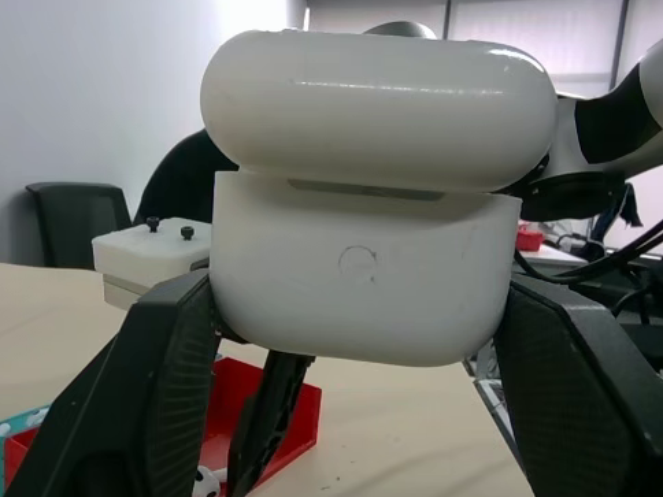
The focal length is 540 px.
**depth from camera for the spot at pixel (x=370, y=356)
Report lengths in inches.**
Around 3.5 inches.

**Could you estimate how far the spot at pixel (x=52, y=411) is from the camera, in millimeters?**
Around 63 millimeters.

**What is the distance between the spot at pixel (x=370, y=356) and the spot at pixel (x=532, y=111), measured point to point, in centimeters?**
Around 4.4 centimeters.

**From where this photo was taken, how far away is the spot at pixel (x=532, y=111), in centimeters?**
Around 7.2 centimeters.

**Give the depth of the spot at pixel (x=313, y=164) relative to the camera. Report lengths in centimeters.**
Around 7.7 centimeters.

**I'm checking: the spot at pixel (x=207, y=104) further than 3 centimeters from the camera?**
Yes.

